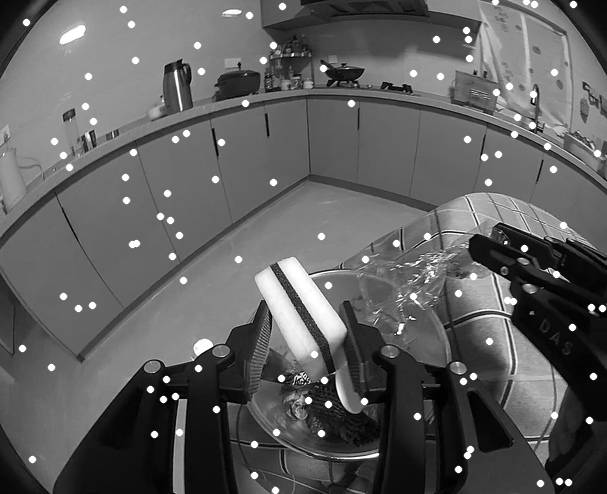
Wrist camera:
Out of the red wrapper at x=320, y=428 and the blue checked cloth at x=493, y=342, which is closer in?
blue checked cloth
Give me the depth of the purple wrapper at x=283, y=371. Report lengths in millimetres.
241
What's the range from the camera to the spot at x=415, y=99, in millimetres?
1070
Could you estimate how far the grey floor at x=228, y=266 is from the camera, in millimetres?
1199
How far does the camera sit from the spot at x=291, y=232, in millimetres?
1407
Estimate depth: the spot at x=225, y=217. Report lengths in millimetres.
1290
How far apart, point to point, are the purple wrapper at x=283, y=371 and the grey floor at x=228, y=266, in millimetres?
1032
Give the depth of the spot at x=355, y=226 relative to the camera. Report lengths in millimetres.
1422
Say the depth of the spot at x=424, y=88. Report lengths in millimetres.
1370
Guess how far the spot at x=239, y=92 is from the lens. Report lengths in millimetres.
1248
